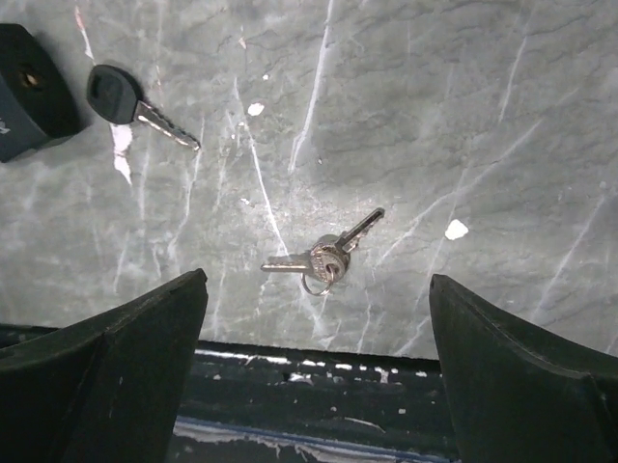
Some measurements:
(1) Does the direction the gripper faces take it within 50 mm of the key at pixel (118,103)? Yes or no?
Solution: no
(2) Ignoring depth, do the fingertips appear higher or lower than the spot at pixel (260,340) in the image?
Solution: higher
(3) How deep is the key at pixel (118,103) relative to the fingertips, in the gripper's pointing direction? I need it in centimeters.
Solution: approx. 9.9 cm
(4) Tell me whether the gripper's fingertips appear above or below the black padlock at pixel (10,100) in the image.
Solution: below
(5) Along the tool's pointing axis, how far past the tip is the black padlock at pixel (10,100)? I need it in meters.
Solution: approx. 0.090 m
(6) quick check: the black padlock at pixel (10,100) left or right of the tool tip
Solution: left
